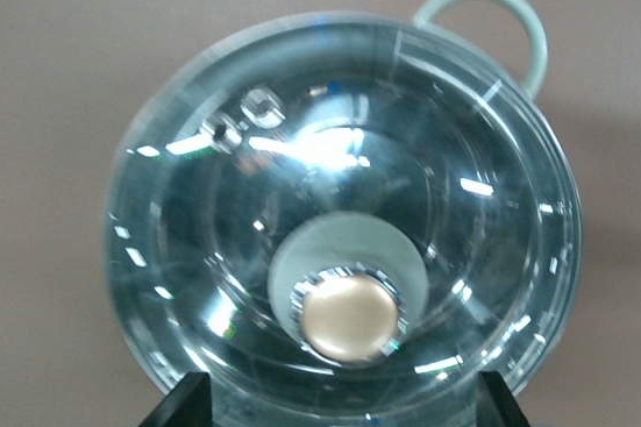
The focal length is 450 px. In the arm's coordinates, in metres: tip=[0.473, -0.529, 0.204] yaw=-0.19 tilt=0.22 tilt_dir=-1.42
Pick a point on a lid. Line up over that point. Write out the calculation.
Lid: pixel (344, 234)
Going straight down, the gripper lands at: (344, 356)
Gap right in the image: about 0.002 m
Gap up in the image: about 0.041 m
Image right, in the arm's axes = (cos(yaw), sin(yaw)) = (cos(-0.19), sin(-0.19)) = (0.982, -0.189)
Image up, in the arm's axes = (-sin(yaw), cos(yaw)) = (0.189, 0.982)
Move = gap right * image right + gap up * image up = 0.002 * (0.982, -0.189) + 0.041 * (0.189, 0.982) = (0.010, 0.040) m
Target = tip + move = (0.473, -0.529) + (0.010, 0.040) = (0.483, -0.489) m
Distance to move = sqrt(0.010^2 + 0.040^2) = 0.041 m
Already lined up (within 0.02 m)? 0.041 >= 0.02, so no
